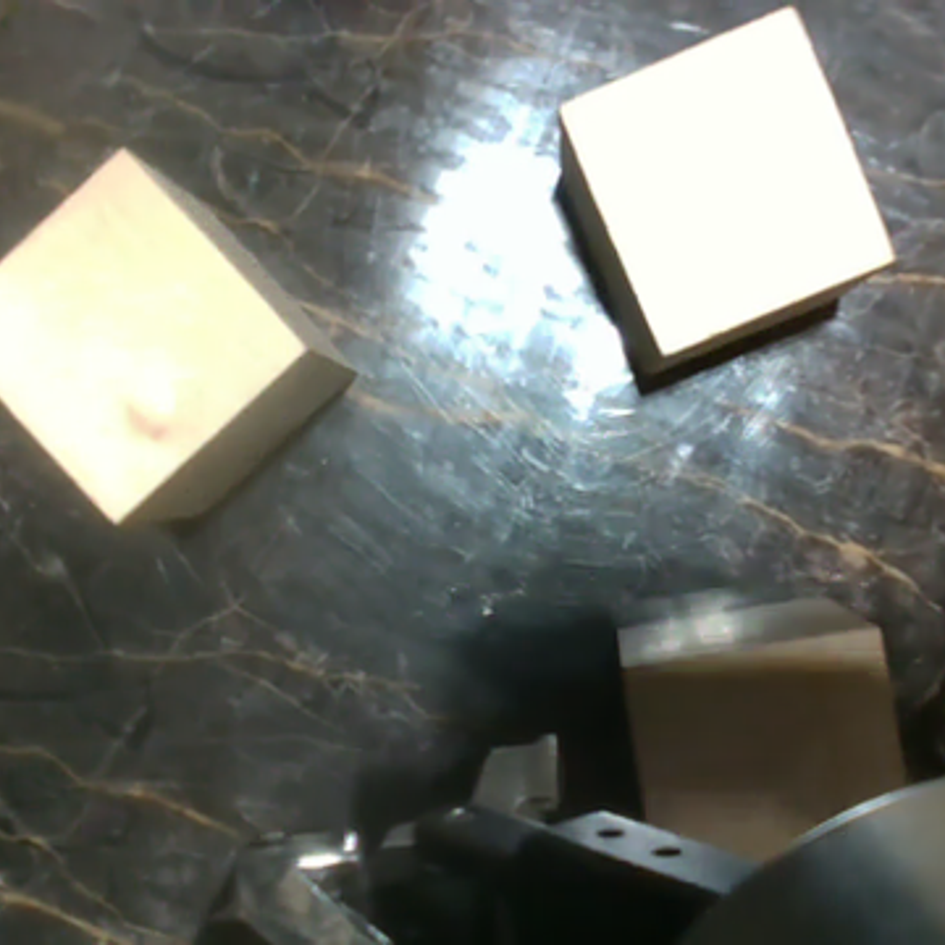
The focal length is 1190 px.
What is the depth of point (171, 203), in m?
0.22
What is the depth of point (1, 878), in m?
0.27
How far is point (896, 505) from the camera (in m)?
0.27
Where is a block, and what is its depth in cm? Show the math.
Location: (153, 358)
Edges: (34, 229), (254, 466)
Size in pixels = sqrt((254 - 34)^2 + (466 - 229)^2) = 323 px
Physical size ≈ 6.3 cm
Depth = focal length * physical size / size in pixels = 1190 * 6.3 / 323 = 23.2 cm
